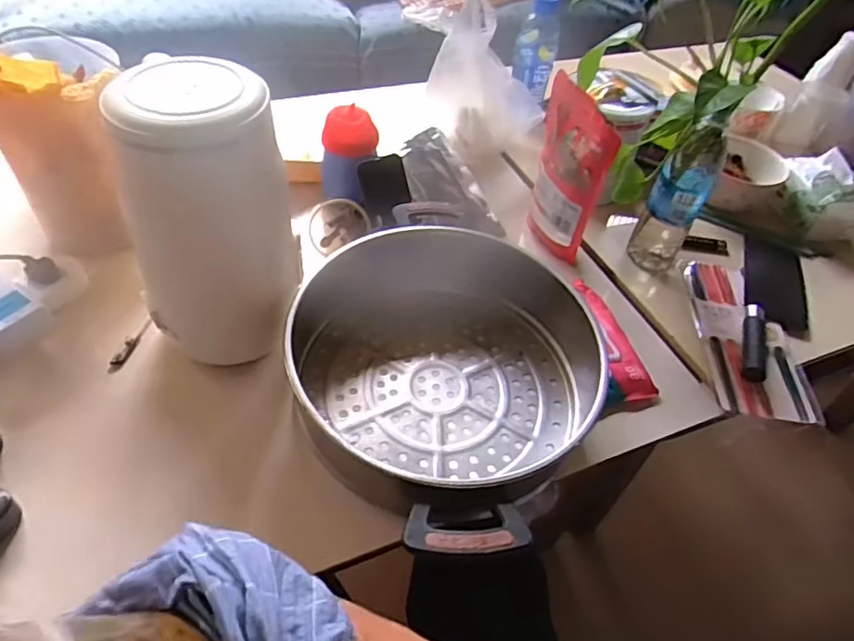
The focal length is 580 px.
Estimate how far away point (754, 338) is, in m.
0.676
